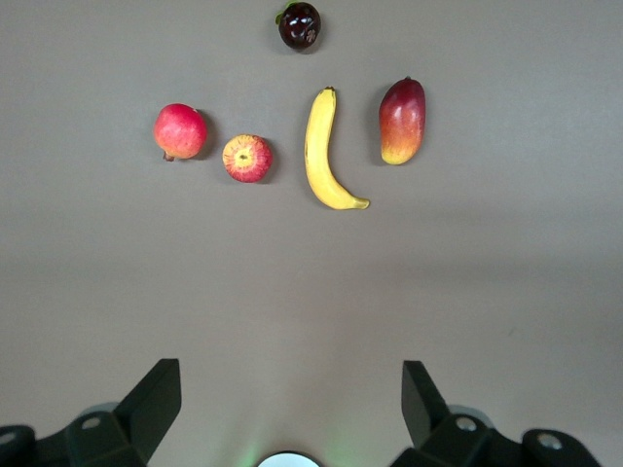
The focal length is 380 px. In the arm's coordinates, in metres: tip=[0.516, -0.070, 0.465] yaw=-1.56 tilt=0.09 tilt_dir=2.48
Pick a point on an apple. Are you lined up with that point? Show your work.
Apple: at (247, 155)
Where the gripper would land: (325, 229)
Gap right in the image ≈ -0.109 m
Gap up in the image ≈ 0.120 m
Image right, in the arm's axes = (cos(yaw), sin(yaw)) = (cos(-1.56), sin(-1.56)) = (0.011, -1.000)
Image up, in the arm's axes = (-sin(yaw), cos(yaw)) = (1.000, 0.011)
Move = gap right × image right + gap up × image up = -0.109 × (0.011, -1.000) + 0.120 × (1.000, 0.011) = (0.119, 0.110) m
Target = tip + move = (0.516, -0.070) + (0.119, 0.110) = (0.635, 0.040) m
Distance to move = √(0.119² + 0.110²) = 0.162 m
Lined up (within 0.02 m)? 0.162 ≥ 0.02, so no
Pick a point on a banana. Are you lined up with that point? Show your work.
Banana: at (327, 190)
Where the gripper would land: (325, 229)
Gap right in the image ≈ 0.006 m
Gap up in the image ≈ 0.066 m
Image right, in the arm's axes = (cos(yaw), sin(yaw)) = (cos(-1.56), sin(-1.56)) = (0.011, -1.000)
Image up, in the arm's axes = (-sin(yaw), cos(yaw)) = (1.000, 0.011)
Move = gap right × image right + gap up × image up = 0.006 × (0.011, -1.000) + 0.066 × (1.000, 0.011) = (0.066, -0.005) m
Target = tip + move = (0.516, -0.070) + (0.066, -0.005) = (0.582, -0.075) m
Distance to move = √(0.066² + (-0.005)²) = 0.066 m
Lined up (within 0.02 m)? 0.066 ≥ 0.02, so no
